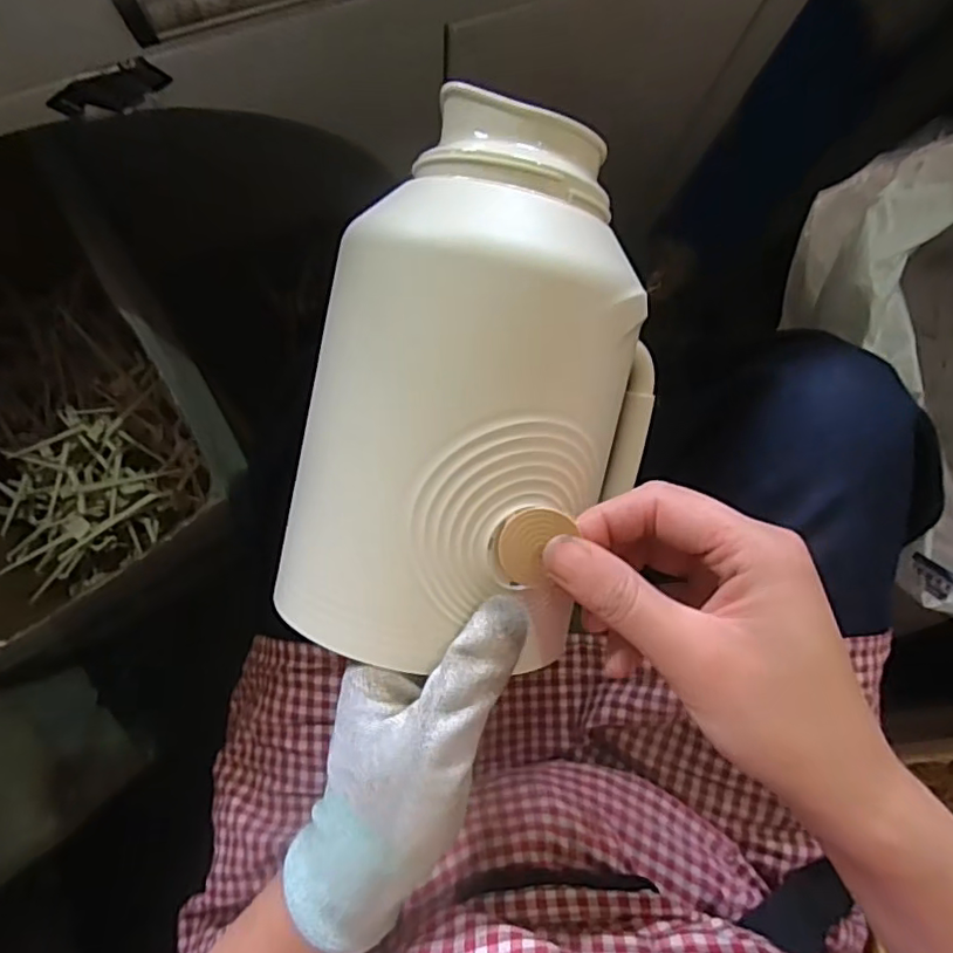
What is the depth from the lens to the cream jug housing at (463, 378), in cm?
29.5
